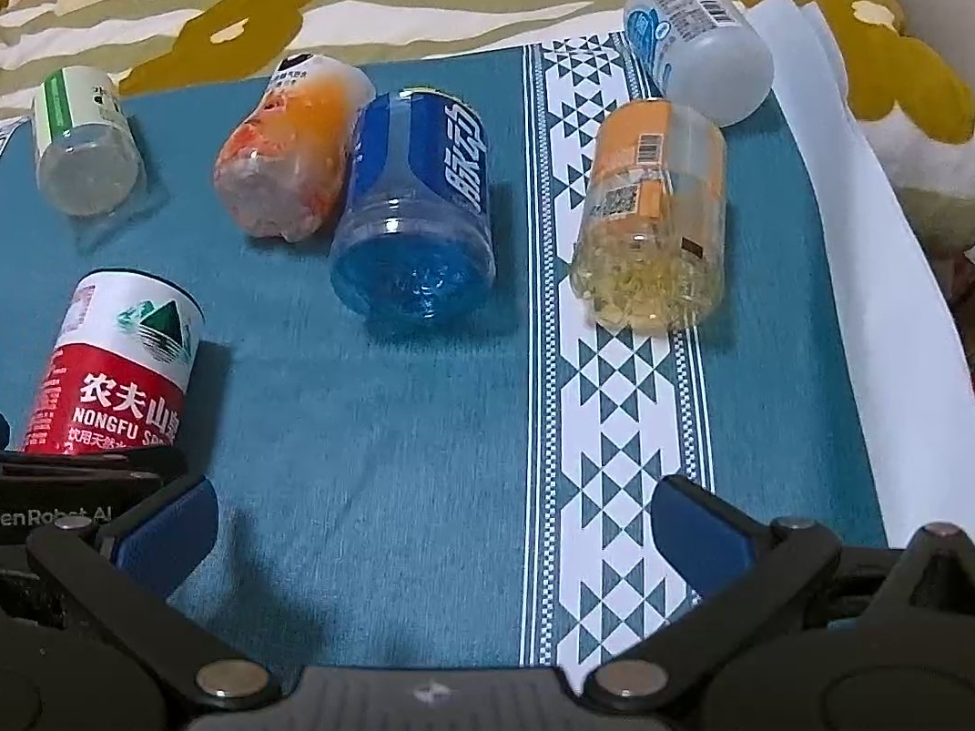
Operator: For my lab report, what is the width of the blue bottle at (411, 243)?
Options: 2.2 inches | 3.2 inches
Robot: 2.2 inches
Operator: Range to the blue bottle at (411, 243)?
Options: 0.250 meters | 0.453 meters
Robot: 0.250 meters
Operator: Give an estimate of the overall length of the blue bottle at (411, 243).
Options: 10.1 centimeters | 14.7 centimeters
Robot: 10.1 centimeters
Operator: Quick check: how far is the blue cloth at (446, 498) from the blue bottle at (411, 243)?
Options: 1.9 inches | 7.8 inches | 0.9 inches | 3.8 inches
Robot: 3.8 inches
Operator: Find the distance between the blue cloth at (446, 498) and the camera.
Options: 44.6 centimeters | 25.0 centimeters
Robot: 25.0 centimeters
